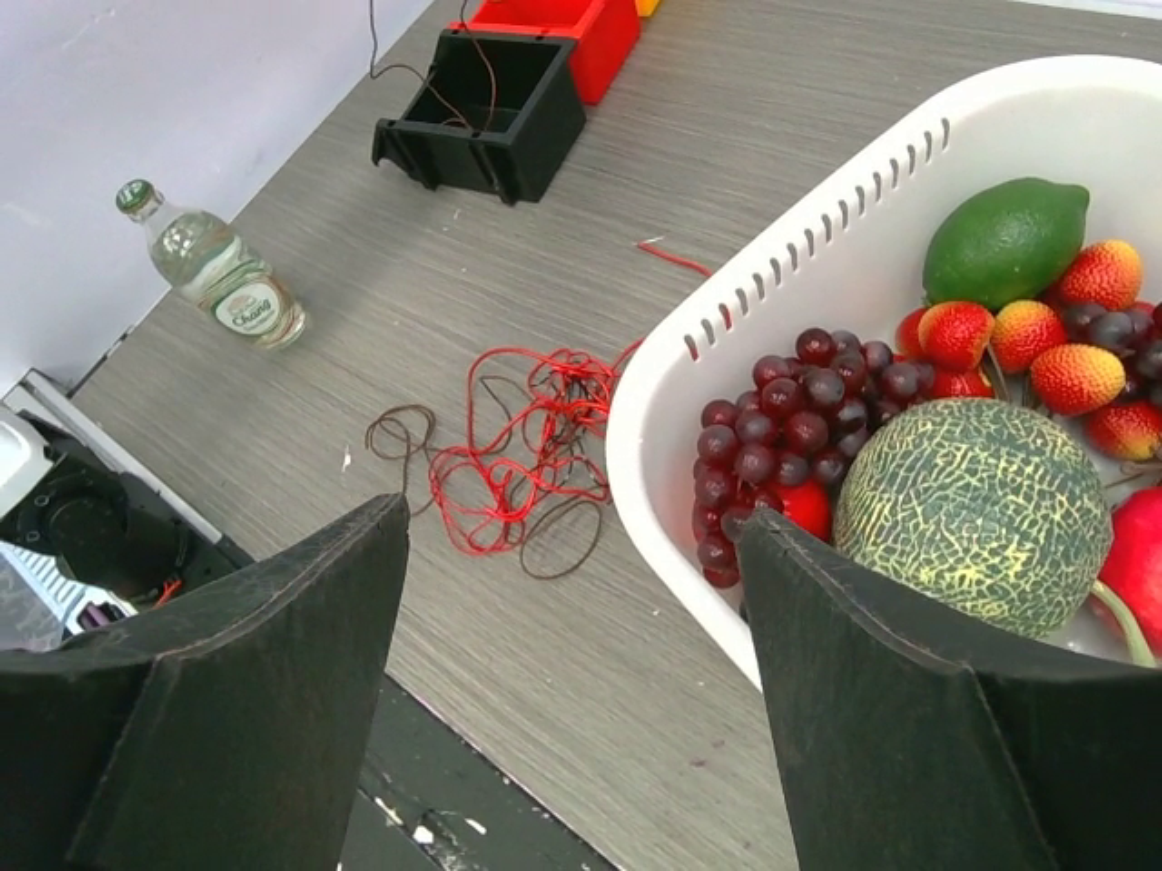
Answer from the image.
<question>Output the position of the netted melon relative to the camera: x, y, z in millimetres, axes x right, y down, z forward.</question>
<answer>(163, 29, 294)</answer>
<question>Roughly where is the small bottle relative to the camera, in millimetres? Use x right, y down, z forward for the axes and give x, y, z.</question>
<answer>(-287, -135, 528)</answer>
